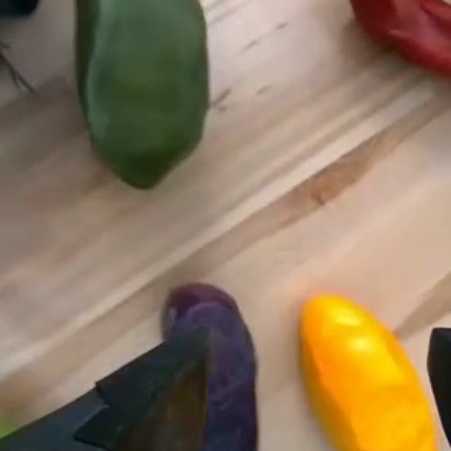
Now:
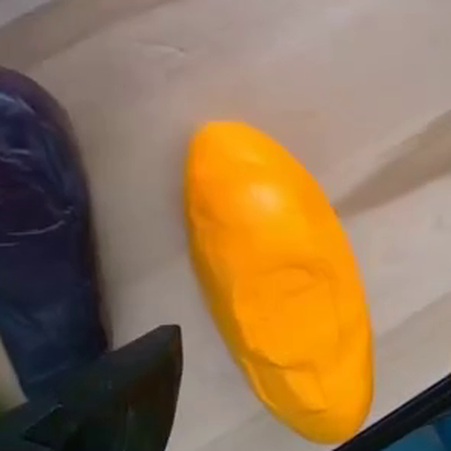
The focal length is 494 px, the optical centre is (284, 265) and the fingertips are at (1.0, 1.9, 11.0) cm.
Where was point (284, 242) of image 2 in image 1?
[379, 377]
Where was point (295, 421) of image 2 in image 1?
out of view
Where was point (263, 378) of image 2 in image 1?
out of view
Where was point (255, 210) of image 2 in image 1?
[359, 356]
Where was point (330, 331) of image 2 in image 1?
[412, 432]
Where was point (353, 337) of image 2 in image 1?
[425, 434]
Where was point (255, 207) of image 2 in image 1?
[358, 354]
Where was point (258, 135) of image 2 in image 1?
[352, 304]
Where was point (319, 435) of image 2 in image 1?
out of view
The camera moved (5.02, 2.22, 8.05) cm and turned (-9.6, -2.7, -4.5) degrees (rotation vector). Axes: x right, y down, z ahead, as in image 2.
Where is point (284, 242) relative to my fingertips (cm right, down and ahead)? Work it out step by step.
In image 1: (379, 377)
Lens distortion: small
Without the rotation = (379, 377) rotated by (9.6, 2.7, 4.5) degrees = (395, 301)
Shift in x = 395 − 284 = 111 px
Pixels from centre = 395 − 284 = 111 px
Depth = (focal length × move right − pixels from centre × move ahead) ÷ shift = (494 × 5.02 − 111 × 8.05) ÷ 111 = (2479.88 − 893.55) ÷ 111 = 1586.33 ÷ 111 = 14.3 cm
Right of the camera = (x − centre x) × depth ÷ focal length = (284 − 284) × 14.3 ÷ 494 = 0.0 cm
Down from the camera = (y − centre y) × depth ÷ focal length = (242 − 265) × 14.3 ÷ 494 = -0.7 cm
Offset = (right, down, depth) − fingertips = (0.0, -0.7, 14.3) − (1.0, 1.9, 11.0) = (-1.0, -2.6, 3.3) cm
Would the fingertips close on that exact spot? no
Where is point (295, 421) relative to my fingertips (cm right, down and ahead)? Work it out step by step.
In image 1: out of view, so can't triangulate
Estimated depth ≈ 15.8 cm
Right of the camera = (x − centre x) × depth ÷ focal length = (295 − 284) × 15.8 ÷ 494 = 0.4 cm
Down from the camera = (y − centre y) × depth ÷ focal length = (421 − 265) × 15.8 ÷ 494 = 5.0 cm
Offset = (right, down, depth) − fingertips = (0.4, 5.0, 15.8) − (1.0, 1.9, 11.0) = (-0.6, 3.1, 4.8) cm
Would the fingertips close on that exact spot? no
